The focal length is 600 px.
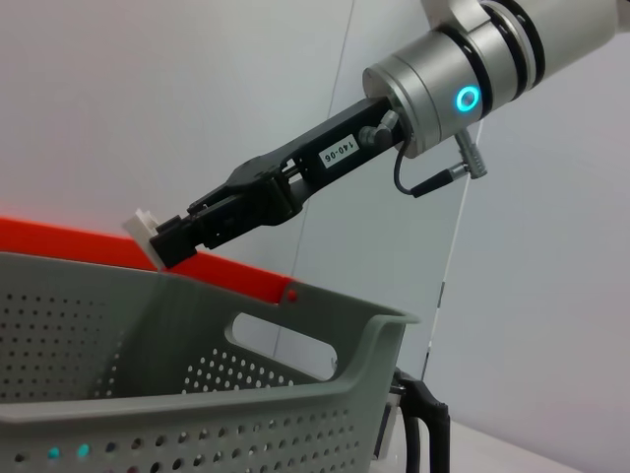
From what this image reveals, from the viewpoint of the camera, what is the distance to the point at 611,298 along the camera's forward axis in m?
0.839

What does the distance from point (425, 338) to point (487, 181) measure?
0.880 ft

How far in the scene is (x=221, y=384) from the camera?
0.476 m

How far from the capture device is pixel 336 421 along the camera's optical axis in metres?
0.312

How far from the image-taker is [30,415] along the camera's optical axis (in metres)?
0.180

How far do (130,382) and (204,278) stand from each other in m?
0.103

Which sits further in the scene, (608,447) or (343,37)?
(608,447)

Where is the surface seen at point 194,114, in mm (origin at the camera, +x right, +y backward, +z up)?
(-100, -525, 110)

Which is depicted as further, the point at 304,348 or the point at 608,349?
the point at 608,349

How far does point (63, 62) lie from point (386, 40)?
0.410m

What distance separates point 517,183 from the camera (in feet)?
3.041

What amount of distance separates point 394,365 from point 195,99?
298 millimetres

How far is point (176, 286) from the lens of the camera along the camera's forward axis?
0.504 m

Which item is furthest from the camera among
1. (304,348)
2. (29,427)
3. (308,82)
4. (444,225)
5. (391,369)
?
(444,225)

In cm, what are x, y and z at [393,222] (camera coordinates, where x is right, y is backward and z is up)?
(11.5, -81.7, 2.5)

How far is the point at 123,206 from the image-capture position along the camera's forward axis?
48.8cm

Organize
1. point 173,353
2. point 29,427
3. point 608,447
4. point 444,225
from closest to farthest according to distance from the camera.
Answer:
point 29,427 < point 173,353 < point 608,447 < point 444,225

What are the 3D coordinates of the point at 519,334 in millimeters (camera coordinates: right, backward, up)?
(313, -899, -140)

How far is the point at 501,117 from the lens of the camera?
3.126 ft

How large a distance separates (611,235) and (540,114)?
21.0 cm

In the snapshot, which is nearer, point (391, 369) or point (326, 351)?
point (391, 369)

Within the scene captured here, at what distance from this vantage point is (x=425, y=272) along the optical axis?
0.919 meters

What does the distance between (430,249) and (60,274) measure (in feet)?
1.971
